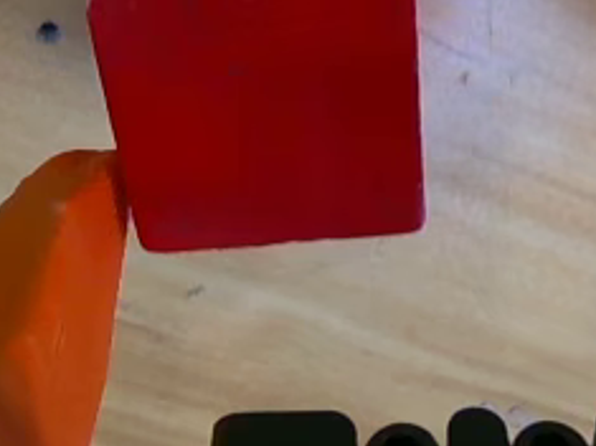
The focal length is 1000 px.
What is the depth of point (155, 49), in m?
0.122
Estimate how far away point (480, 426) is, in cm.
8.3
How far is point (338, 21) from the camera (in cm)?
12.2
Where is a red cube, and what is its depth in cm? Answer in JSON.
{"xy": [252, 3], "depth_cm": 12.0}
